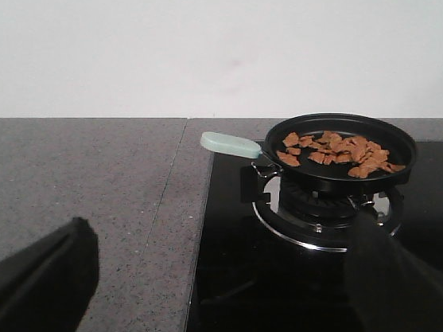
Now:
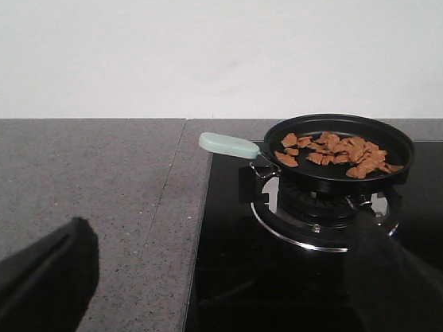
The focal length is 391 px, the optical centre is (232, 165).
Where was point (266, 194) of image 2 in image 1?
[268, 194]
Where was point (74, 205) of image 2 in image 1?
[75, 205]
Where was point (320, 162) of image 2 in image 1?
[322, 162]
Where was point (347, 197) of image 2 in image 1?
[349, 197]
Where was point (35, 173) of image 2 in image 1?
[36, 173]
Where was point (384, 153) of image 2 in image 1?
[386, 152]
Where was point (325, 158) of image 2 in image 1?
[327, 157]
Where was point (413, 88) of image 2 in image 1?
[415, 88]
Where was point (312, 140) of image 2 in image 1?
[313, 139]
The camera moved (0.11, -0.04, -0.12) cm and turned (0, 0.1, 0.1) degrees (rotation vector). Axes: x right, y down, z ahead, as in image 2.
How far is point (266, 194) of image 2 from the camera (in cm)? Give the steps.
Same point in image 1: (268, 194)
Lens distortion: small
Without the rotation = (268, 194) rotated by (0, -0.1, -0.1) degrees = (267, 194)
Disparity in x = 267 − 266 = 1 px, too small to triangulate
Depth ≈ 47.0 cm
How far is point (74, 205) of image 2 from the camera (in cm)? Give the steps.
Same point in image 1: (75, 205)
Lens distortion: small
Without the rotation = (75, 205) rotated by (0, -0.1, -0.1) degrees = (74, 205)
Disparity in x = 74 − 74 = 0 px, too small to triangulate
Depth ≈ 49.9 cm
